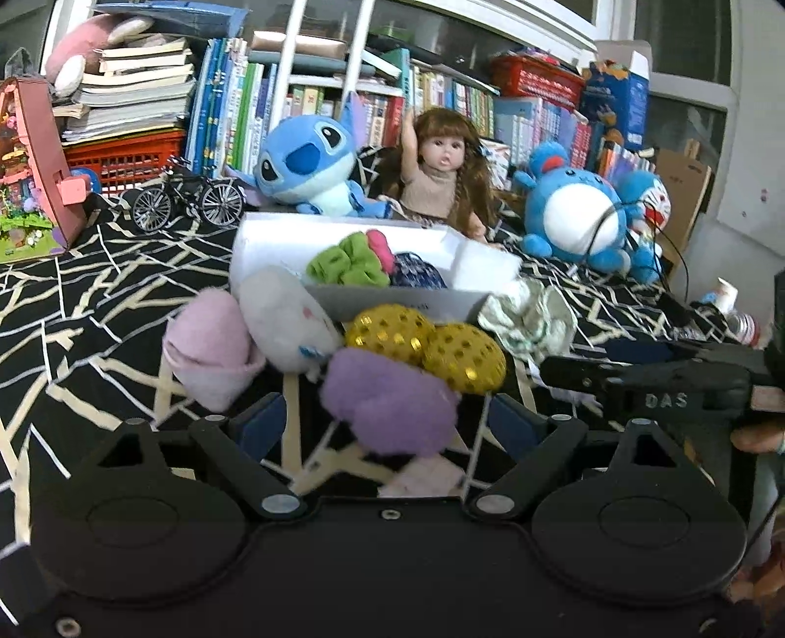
toward the round blue plush at pixel x=574, y=216, the camera-relative depth direction for the white plush at pixel x=290, y=319: farther
Relative to the model bicycle, the round blue plush at pixel x=574, y=216 is on the right in the image.
Along the image's vertical axis, the pink soft toy is displaced from the doll in this direction: down.
Pushing the green scrunchie to the doll moves it, in depth from the camera, farther
In the frame, the round blue plush at pixel x=574, y=216 relative to the green scrunchie is on the right.
